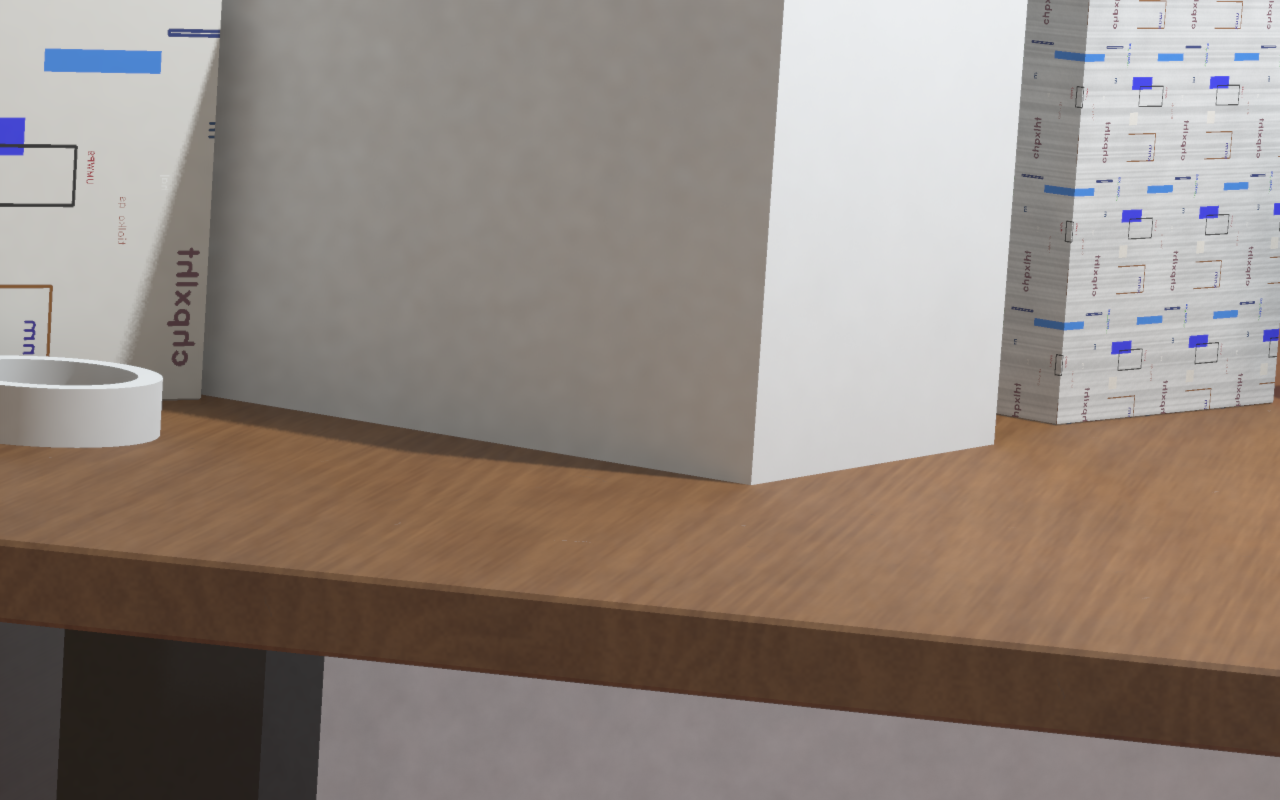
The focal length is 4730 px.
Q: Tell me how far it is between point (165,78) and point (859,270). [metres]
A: 0.31
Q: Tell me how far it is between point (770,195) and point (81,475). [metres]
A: 0.30
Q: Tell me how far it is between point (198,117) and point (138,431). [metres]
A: 0.18
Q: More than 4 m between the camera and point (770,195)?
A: No.
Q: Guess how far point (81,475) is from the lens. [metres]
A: 1.84
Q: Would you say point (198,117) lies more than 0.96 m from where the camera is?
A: Yes.
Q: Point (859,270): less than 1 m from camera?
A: No.
